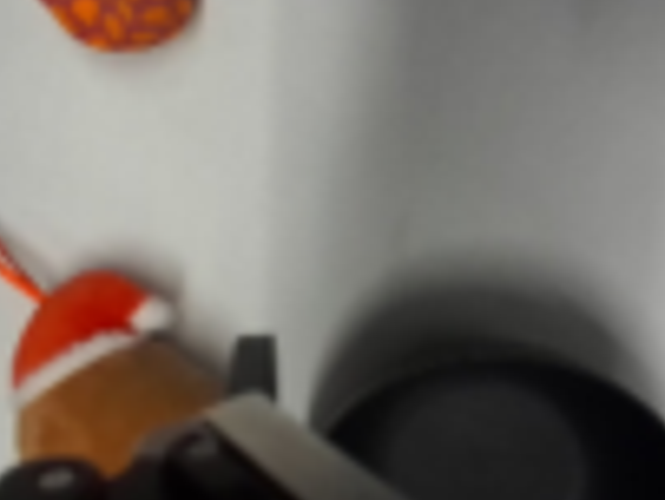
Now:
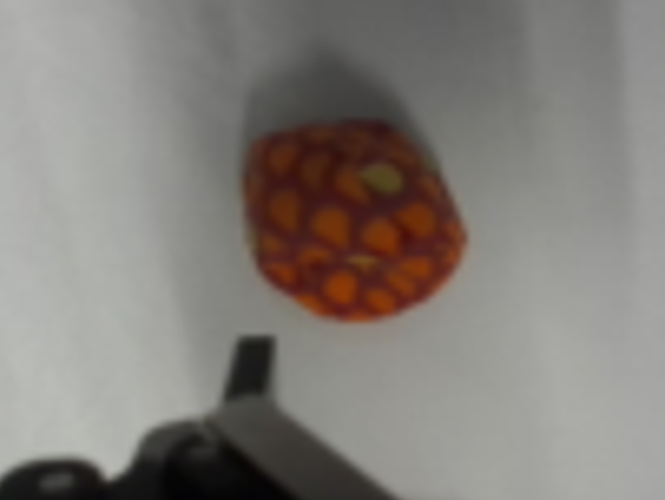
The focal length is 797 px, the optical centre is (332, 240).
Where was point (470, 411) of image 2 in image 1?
[196, 171]
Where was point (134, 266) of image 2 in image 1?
out of view
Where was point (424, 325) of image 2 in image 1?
[171, 88]
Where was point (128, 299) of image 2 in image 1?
out of view
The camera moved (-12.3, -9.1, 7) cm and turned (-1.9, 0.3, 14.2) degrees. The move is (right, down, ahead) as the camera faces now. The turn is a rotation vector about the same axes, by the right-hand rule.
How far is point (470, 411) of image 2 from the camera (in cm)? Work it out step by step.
Same point in image 1: (196, 171)
Lens distortion: small
Without the rotation = (196, 171) rotated by (1.9, -0.3, -14.2) degrees = (175, 181)
Parallax in x = 175 - 470 = -295 px
Pixels from centre = 175 - 332 = -157 px
Depth = (focal length · move right - pixels from centre · move ahead) / parallax = (797 · (-12.3) - (-157) · 7) / (-295) = (-9803.1 - (-1099)) / (-295) = -8704.1 / (-295) = 29.5 cm
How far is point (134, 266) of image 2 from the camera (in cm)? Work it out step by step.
Same point in image 1: out of view, so can't triangulate
Estimated depth ≈ 28.0 cm
